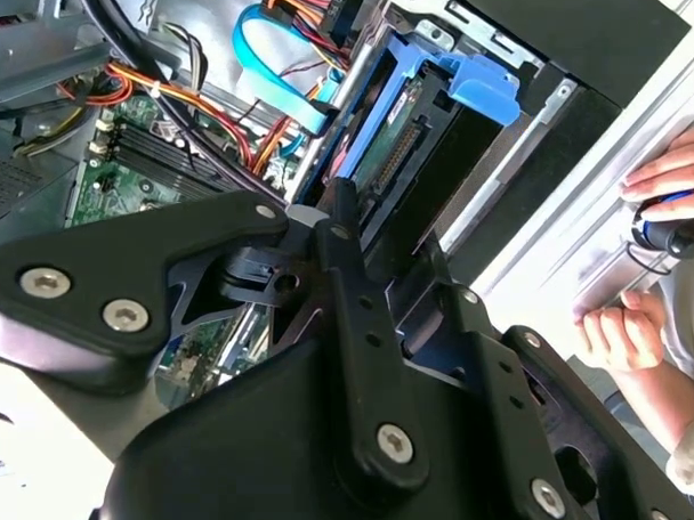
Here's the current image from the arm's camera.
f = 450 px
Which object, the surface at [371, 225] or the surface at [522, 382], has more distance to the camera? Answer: I'd go with the surface at [371, 225].
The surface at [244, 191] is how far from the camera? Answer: About 114 millimetres.
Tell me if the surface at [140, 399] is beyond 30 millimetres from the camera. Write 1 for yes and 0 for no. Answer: 1
